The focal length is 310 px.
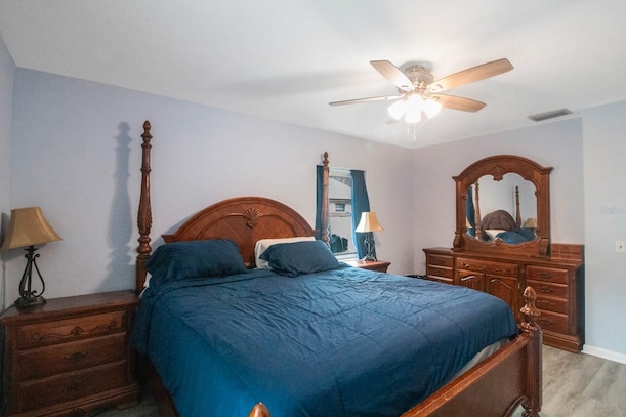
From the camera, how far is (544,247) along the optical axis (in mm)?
3553

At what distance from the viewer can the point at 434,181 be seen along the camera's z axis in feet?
15.5

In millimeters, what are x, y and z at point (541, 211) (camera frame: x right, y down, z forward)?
(2656, 37, 3595)

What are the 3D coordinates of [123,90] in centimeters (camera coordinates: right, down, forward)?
(-162, -100, 262)

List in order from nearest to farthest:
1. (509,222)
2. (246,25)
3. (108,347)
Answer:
(246,25) → (108,347) → (509,222)

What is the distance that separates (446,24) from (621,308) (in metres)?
3.13

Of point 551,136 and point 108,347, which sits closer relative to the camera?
point 108,347

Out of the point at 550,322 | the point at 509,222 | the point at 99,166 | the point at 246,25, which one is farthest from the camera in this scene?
the point at 509,222

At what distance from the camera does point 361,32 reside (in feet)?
6.02

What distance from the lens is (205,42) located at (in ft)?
6.42

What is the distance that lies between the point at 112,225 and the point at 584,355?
4.52 m

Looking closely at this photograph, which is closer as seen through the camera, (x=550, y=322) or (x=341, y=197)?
(x=550, y=322)

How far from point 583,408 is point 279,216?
2891mm

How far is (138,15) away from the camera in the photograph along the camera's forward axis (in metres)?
1.70

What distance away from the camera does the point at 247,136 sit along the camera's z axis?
10.9 ft

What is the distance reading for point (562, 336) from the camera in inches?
122

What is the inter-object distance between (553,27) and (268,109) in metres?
2.30

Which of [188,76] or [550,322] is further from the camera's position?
[550,322]

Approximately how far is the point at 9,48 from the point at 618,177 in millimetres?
4983

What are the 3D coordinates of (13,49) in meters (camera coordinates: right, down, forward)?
(-1.96, -1.04, 2.01)

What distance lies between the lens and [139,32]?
6.05 ft

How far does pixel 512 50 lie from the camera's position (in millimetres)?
2044

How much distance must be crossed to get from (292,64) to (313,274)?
5.74 ft
